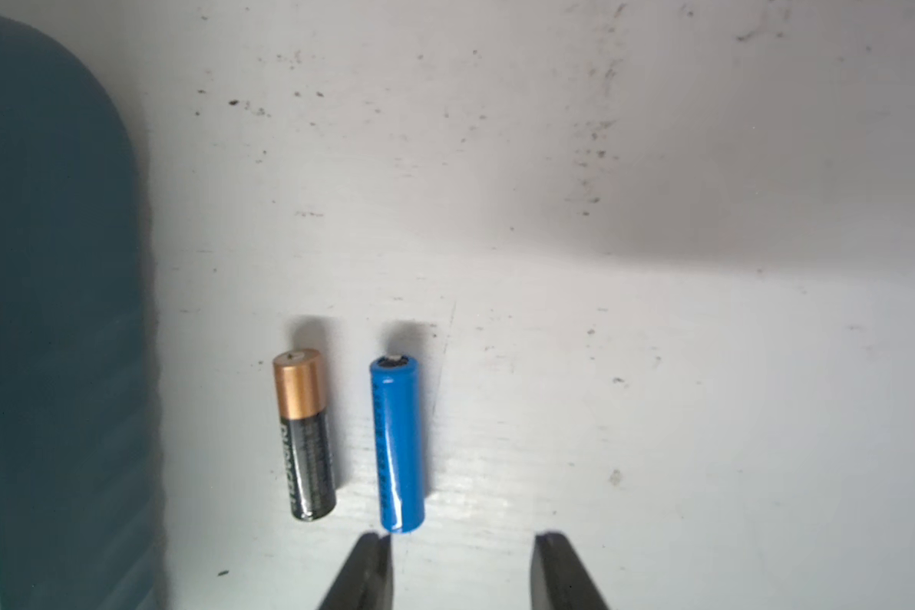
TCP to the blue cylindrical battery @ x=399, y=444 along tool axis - 49 mm
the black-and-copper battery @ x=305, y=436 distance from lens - 152 mm
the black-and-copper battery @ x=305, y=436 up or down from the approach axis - down
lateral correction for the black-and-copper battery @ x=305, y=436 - 43 mm to the left
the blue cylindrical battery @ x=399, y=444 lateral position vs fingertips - 15 mm to the left
